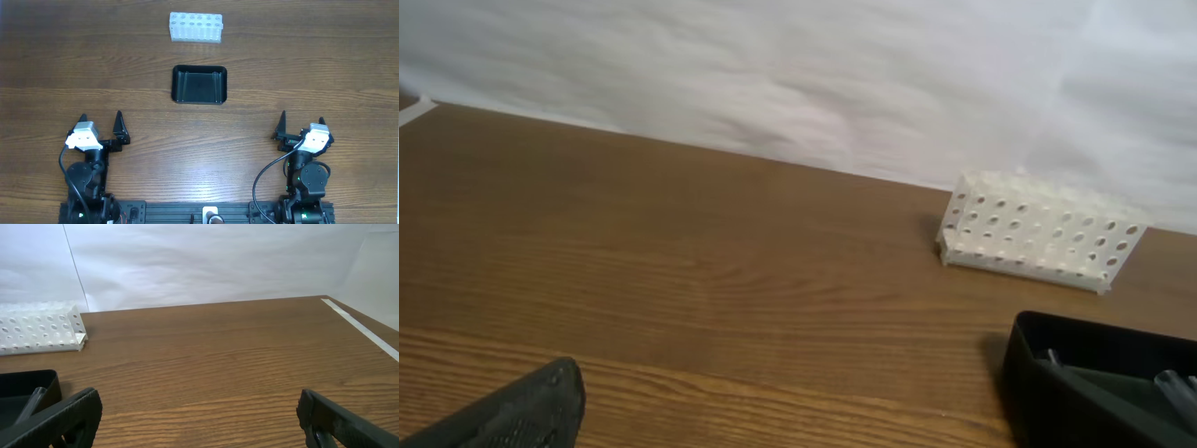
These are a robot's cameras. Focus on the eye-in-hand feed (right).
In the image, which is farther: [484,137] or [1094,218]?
[484,137]

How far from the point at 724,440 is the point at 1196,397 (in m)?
0.365

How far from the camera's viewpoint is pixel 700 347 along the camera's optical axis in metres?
0.328

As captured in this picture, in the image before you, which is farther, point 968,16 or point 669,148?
point 669,148

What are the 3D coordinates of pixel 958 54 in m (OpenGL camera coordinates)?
(0.201, 0.212, -0.558)

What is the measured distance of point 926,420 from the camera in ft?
0.999

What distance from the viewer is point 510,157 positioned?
0.527m

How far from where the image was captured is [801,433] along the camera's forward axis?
0.924ft

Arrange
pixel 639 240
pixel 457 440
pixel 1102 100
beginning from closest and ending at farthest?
1. pixel 457 440
2. pixel 639 240
3. pixel 1102 100

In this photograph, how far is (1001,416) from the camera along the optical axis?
31.7 centimetres

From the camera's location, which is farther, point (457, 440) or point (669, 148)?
point (669, 148)

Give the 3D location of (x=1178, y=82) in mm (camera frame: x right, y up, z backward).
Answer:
(475, 177, -555)

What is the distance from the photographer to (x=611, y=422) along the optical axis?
26.9 centimetres

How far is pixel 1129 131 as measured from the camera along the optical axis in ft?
1.931

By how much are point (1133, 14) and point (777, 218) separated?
48.5cm

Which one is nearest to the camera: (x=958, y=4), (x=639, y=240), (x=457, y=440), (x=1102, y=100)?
(x=457, y=440)

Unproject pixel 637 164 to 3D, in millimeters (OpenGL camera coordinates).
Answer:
(-202, 75, -565)

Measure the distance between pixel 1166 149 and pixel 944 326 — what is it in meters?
0.460

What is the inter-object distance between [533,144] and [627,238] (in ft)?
0.809

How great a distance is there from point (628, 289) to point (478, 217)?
0.180m

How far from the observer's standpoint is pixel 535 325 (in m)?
0.323

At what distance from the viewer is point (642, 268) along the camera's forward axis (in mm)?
395

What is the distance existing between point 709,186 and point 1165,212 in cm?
64.5
